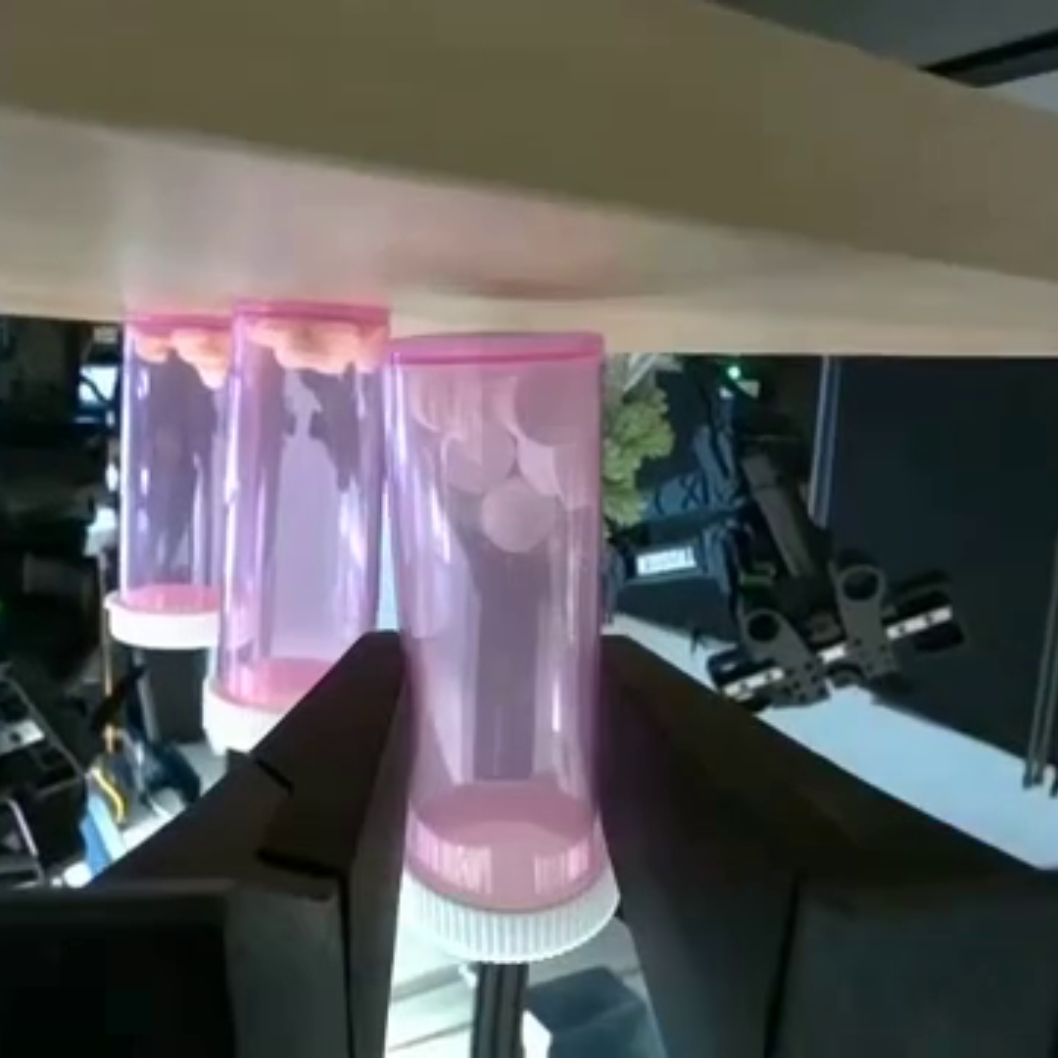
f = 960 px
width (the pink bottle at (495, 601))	0.019 meters
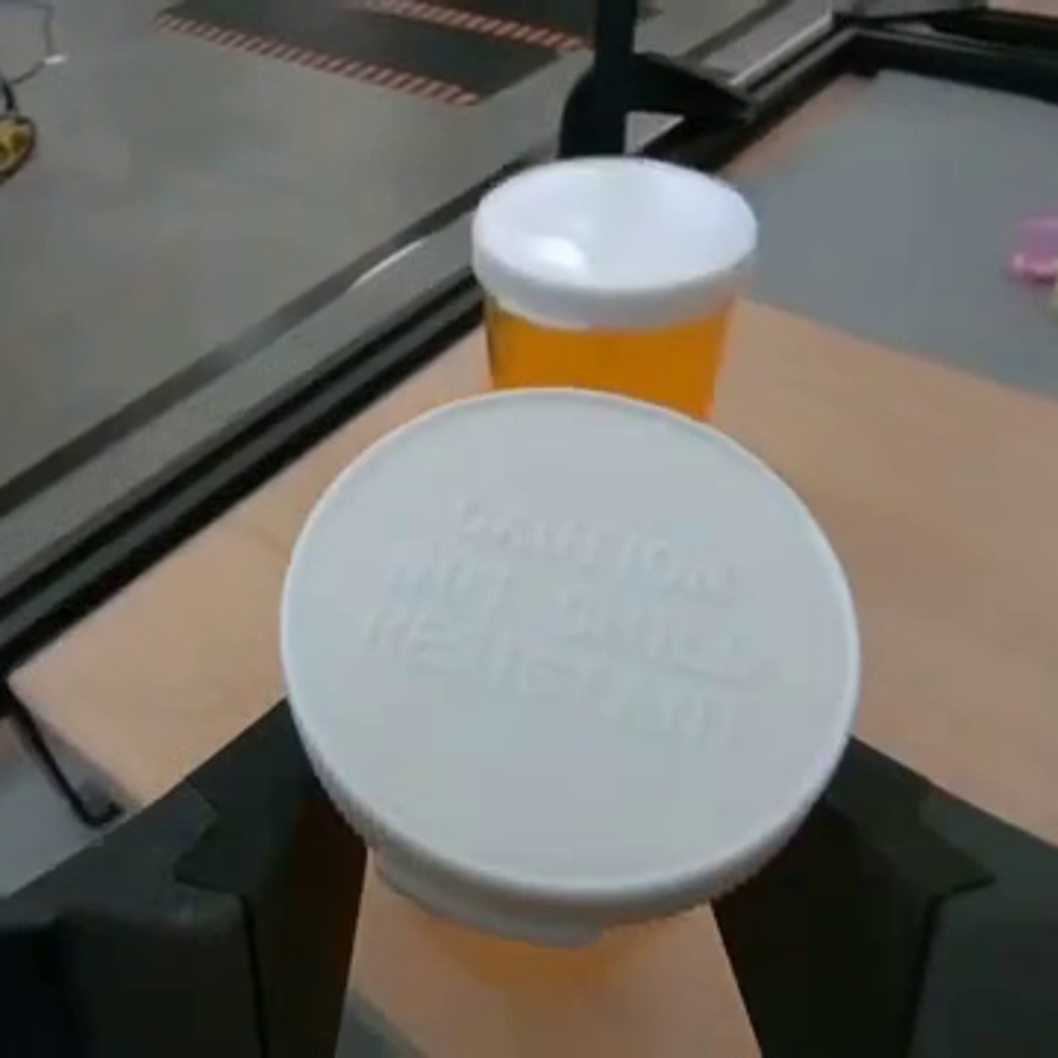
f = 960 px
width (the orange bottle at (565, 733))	0.045 meters
